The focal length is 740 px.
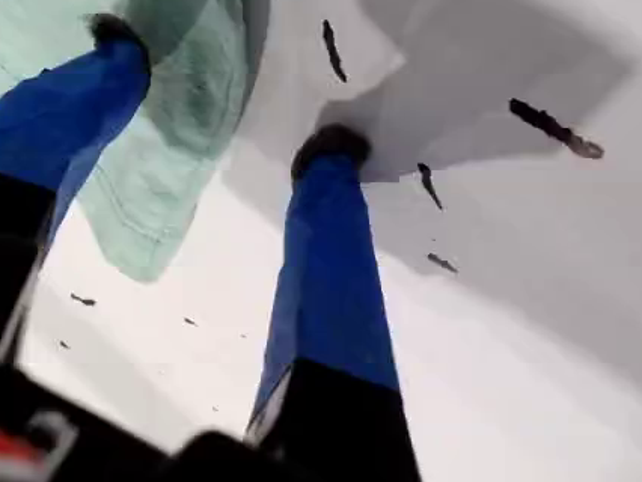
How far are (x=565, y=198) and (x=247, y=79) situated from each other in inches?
2.93

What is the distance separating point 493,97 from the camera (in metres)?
0.14

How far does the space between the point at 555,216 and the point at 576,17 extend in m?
0.04

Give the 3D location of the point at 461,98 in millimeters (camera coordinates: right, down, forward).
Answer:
(27, -27, 139)

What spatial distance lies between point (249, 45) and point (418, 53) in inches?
1.66

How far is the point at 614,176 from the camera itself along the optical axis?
5.21 inches

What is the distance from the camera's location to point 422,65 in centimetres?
14.0

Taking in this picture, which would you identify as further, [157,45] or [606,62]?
[157,45]

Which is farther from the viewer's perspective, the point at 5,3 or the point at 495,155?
the point at 5,3

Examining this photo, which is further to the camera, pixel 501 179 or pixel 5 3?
pixel 5 3

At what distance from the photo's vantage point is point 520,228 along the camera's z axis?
150mm

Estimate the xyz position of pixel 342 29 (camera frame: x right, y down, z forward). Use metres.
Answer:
(0.004, -0.042, 0.145)

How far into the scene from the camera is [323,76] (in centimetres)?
15.5

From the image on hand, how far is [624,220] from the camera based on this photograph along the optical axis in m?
0.14

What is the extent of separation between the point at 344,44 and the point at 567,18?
0.145 feet

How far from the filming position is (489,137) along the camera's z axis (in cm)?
14.1

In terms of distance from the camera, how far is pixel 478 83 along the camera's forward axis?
13.6 cm

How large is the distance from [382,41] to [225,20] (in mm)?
38

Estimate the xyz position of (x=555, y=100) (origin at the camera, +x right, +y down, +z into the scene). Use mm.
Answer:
(41, -25, 130)

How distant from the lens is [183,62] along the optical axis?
0.18 meters

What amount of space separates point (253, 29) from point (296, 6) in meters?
0.01
